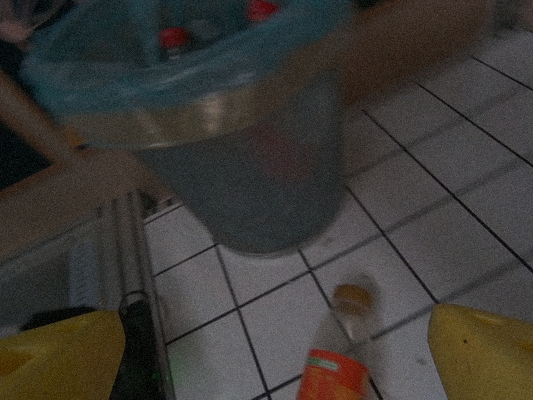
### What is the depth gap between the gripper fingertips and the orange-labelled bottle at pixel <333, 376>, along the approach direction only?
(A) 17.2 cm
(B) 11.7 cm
(B)

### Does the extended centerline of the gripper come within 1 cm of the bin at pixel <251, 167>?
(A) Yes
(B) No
(B)

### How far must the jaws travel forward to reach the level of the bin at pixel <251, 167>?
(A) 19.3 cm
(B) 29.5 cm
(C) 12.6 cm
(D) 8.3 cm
(A)

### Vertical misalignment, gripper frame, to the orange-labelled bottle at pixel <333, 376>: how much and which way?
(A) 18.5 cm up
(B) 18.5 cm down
(B)

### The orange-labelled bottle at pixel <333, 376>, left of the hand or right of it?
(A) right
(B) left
(A)

